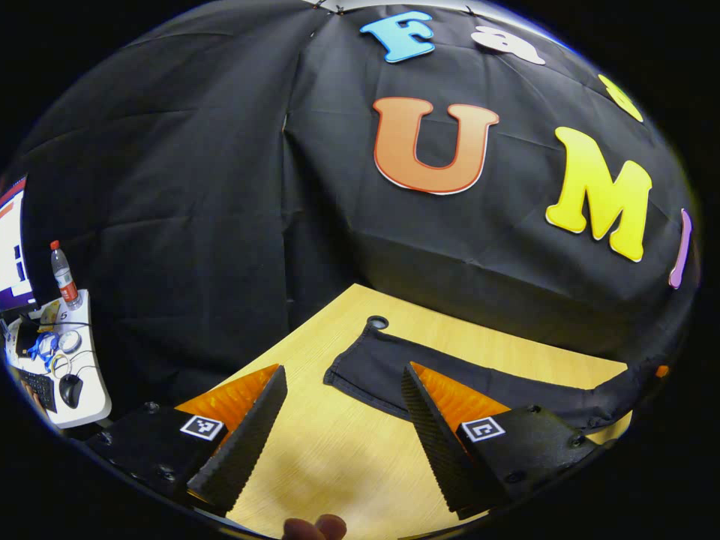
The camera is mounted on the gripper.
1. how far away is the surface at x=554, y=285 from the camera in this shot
0.409 m
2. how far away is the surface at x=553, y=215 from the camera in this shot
0.363 m
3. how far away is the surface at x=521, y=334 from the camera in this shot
0.503 m
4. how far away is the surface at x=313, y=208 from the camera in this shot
0.623 m
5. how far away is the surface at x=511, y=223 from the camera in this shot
0.422 m
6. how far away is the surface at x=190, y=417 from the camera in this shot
0.059 m
